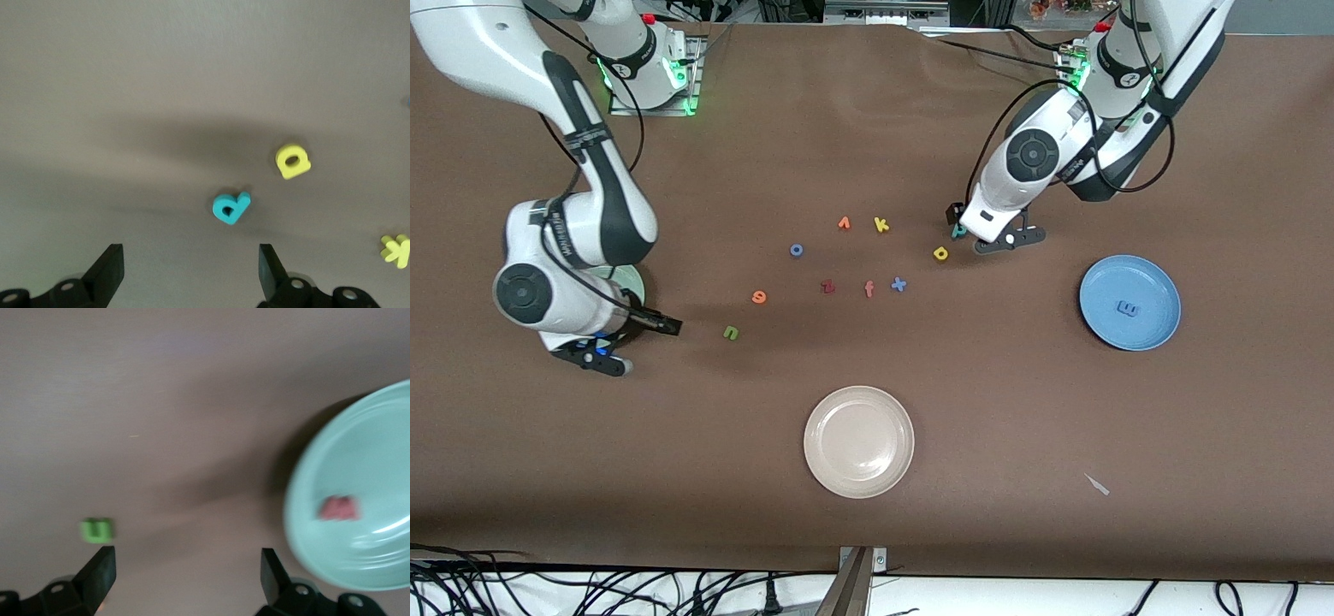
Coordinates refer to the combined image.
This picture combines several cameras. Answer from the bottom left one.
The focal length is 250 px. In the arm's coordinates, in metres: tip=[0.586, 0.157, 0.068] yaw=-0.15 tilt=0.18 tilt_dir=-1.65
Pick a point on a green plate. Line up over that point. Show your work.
Green plate: at (308, 520)
Going straight down, the gripper lands at: (193, 504)
Error right in the image ≈ 0.108 m
Error up in the image ≈ -0.016 m
Image right, in the arm's axes = (cos(yaw), sin(yaw)) = (cos(-0.15), sin(-0.15)) = (0.989, -0.149)
Image up, in the arm's axes = (-sin(yaw), cos(yaw)) = (0.149, 0.989)
Move = error right × image right + error up × image up = 0.108 × (0.989, -0.149) + (-0.016) × (0.149, 0.989) = (0.104, -0.032) m
Goal = tip + move = (0.586, 0.157) + (0.104, -0.032) = (0.690, 0.125) m
Distance to move = √(0.104² + (-0.032)²) = 0.109 m
Already lined up (within 0.02 m)? 0.109 ≥ 0.02, so no
